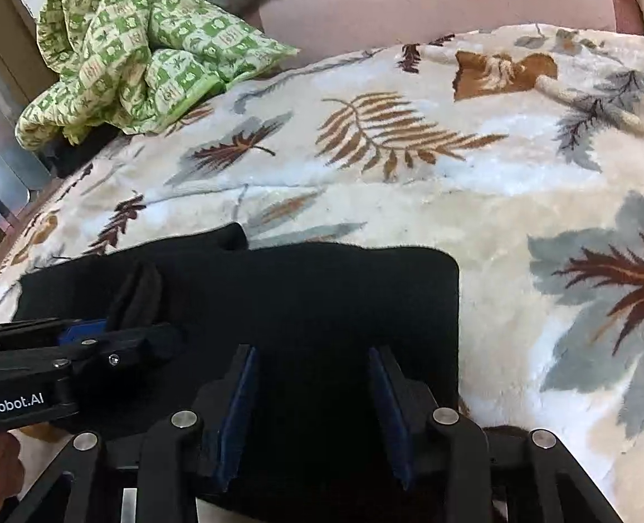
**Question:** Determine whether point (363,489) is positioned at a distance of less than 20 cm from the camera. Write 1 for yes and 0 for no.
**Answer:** 1

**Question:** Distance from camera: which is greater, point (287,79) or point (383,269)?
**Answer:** Point (287,79).

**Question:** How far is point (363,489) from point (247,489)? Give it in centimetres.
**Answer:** About 4.2 cm.

